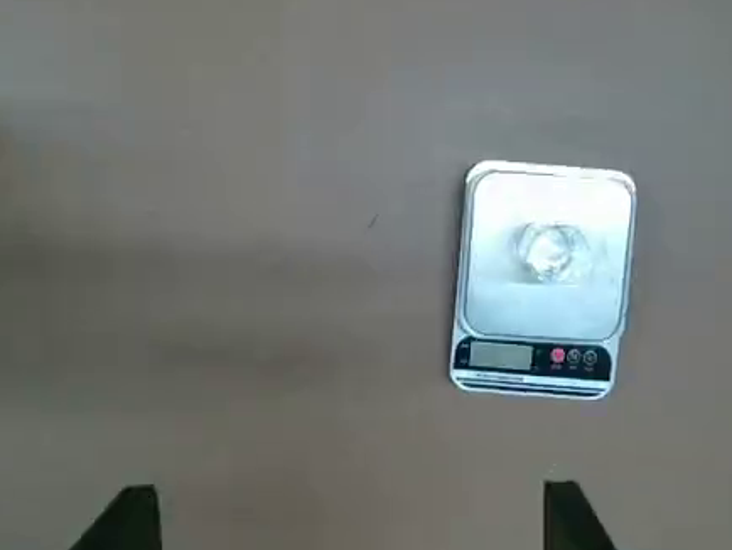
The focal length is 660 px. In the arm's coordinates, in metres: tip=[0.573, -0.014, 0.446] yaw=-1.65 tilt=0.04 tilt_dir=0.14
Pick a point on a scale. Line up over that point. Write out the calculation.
Scale: at (542, 280)
Spot straight below the gripper: (389, 279)
Error right in the picture ≈ 0.130 m
Error up in the picture ≈ 0.001 m
Picture right, in the arm's axes = (cos(yaw), sin(yaw)) = (cos(-1.65), sin(-1.65)) = (-0.079, -0.997)
Picture up, in the arm's axes = (-sin(yaw), cos(yaw)) = (0.997, -0.079)
Move = error right · picture right + error up · picture up = 0.130 · (-0.079, -0.997) + 0.001 · (0.997, -0.079) = (-0.009, -0.130) m
Goal = tip + move = (0.573, -0.014) + (-0.009, -0.130) = (0.564, -0.144) m
Distance to move = √((-0.009)² + (-0.130)²) = 0.130 m
Already lined up (within 0.02 m)? 0.130 ≥ 0.02, so no
